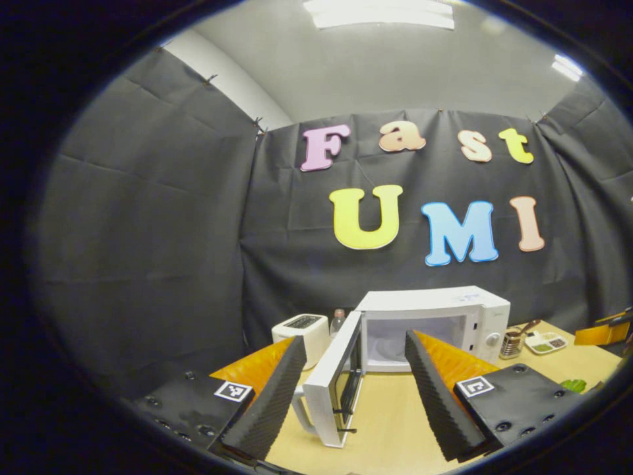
Operator: From this vantage point, how far off is the white toaster at (301, 330)?
Robot: 0.627 meters
Operator: Find the depth of the surface at (378, 340).
Robot: 0.541 meters
Operator: distance camera the surface at (412, 215)
Robot: 0.877 meters
Operator: If you stretched a string from the white toaster at (301, 330) straight to the surface at (399, 90), how long would it be?
Robot: 2.746 meters
Operator: From where this photo was taken, how far away is the surface at (363, 170)?
Robot: 1.008 meters
Operator: Would you say the surface at (399, 90) or the surface at (252, 387) is farther from the camera?
Robot: the surface at (399, 90)
Operator: How long would a straight line from the surface at (253, 375) to the surface at (252, 387) be?
Robot: 0.015 meters
Operator: If I'm looking through this camera, how far away is the surface at (416, 275)?
Robot: 0.821 meters
